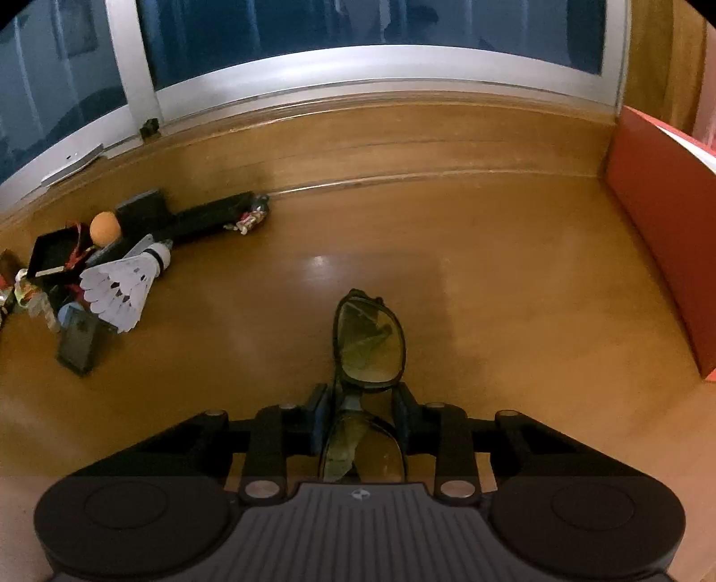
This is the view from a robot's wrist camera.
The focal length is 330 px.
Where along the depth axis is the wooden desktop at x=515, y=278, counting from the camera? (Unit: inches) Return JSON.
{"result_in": 8.8}

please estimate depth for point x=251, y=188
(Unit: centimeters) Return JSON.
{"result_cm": 31.0}

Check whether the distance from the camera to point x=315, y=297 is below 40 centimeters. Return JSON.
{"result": true}

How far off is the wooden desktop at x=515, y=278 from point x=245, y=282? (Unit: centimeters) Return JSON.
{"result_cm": 19.7}

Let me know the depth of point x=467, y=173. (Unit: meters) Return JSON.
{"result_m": 0.331}

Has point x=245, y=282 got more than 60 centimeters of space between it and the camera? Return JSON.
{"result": false}

